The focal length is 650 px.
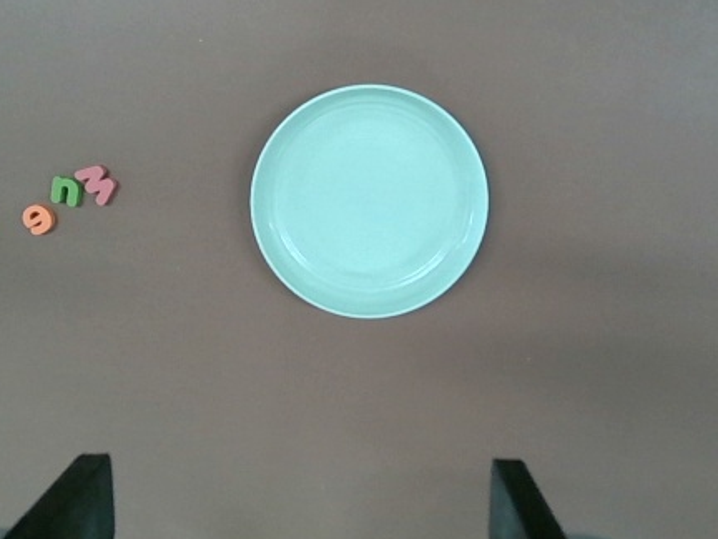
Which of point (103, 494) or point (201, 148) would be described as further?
point (201, 148)

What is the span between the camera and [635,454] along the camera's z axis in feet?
2.055

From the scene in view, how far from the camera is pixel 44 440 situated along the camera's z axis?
0.634 m

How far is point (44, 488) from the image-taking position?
651 mm

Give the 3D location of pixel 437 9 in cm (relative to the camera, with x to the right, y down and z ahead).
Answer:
(6.4, -21.1, 51.1)

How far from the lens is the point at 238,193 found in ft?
1.832

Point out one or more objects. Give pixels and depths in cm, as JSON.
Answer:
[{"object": "green plate", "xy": [369, 202], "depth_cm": 55.5}]

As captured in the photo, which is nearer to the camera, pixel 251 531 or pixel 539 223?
pixel 539 223

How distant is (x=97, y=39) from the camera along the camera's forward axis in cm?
52.1

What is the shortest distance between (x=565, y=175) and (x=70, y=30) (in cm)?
43.4

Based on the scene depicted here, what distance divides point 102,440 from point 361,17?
0.466 meters

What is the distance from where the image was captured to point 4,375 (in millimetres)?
614

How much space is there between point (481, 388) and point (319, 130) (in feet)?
0.920

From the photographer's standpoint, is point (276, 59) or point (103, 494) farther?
point (276, 59)

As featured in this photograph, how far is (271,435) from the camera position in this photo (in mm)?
627

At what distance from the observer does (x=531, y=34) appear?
0.516 metres

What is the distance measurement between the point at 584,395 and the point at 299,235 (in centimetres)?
30.4

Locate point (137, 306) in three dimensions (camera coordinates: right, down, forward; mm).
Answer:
(-205, 34, 592)
